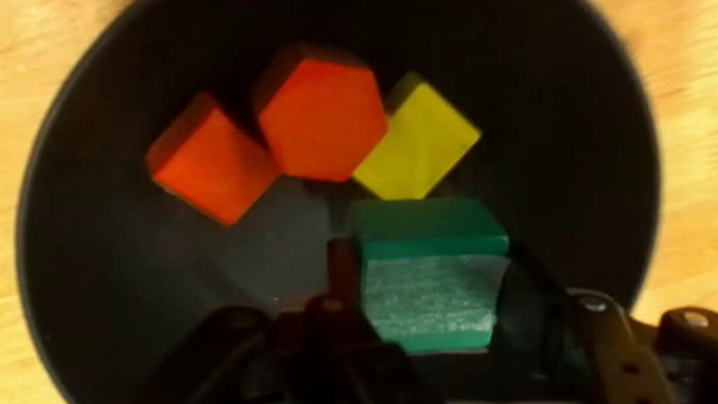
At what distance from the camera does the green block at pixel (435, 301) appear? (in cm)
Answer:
It's about 15.9 cm away.
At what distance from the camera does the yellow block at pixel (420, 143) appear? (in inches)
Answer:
It's 7.2 in away.
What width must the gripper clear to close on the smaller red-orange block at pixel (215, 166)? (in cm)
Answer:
About 3.3 cm across.
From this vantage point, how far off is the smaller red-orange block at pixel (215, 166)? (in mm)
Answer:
It's roughly 169 mm from the lens.
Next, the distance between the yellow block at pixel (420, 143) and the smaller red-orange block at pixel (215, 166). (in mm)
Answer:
Just about 64 mm.
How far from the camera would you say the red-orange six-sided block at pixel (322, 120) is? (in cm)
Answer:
Its depth is about 16.4 cm.
